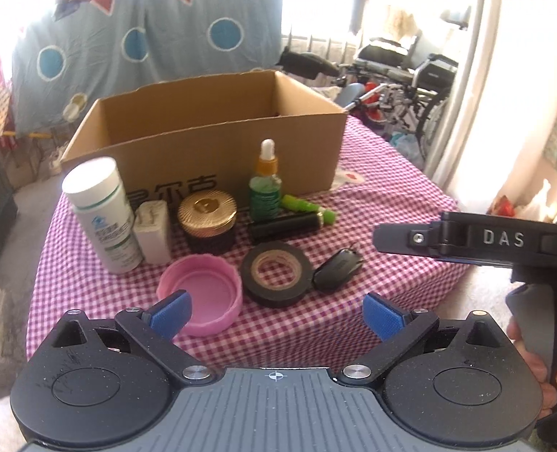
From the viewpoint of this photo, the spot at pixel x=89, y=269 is 22.4 centimetres away.
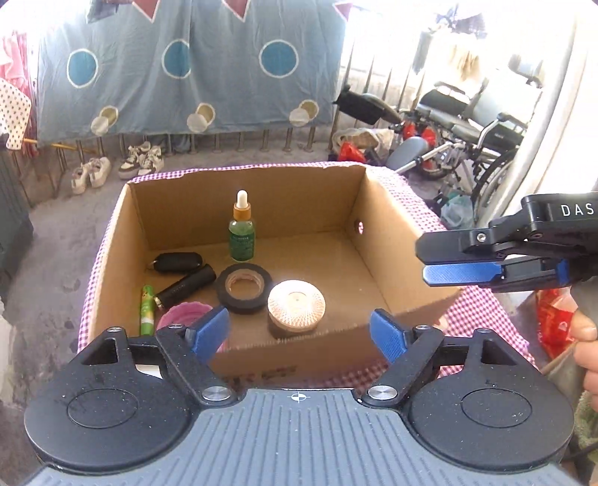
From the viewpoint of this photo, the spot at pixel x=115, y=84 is 100.0 centimetres away.
